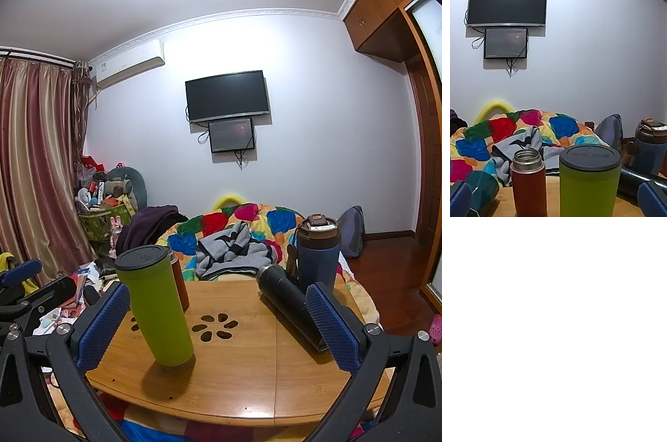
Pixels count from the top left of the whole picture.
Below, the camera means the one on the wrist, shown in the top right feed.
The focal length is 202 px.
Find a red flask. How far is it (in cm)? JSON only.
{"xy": [529, 185], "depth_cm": 32.1}
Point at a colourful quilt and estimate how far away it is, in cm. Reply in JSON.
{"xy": [496, 143], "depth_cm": 83.3}
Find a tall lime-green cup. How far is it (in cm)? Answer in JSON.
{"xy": [586, 208], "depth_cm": 18.9}
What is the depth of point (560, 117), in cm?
116.7
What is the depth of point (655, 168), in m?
0.421
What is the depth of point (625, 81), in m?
2.216
